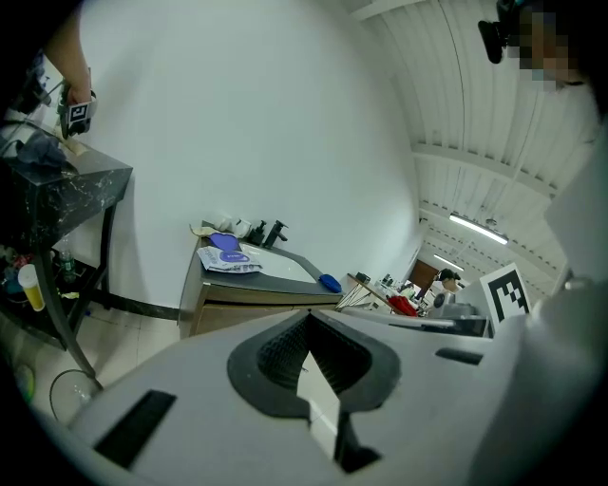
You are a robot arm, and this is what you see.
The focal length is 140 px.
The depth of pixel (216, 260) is 379 mm.
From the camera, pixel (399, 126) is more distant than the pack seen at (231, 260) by 844 mm.
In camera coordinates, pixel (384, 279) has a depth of 2924 mm.
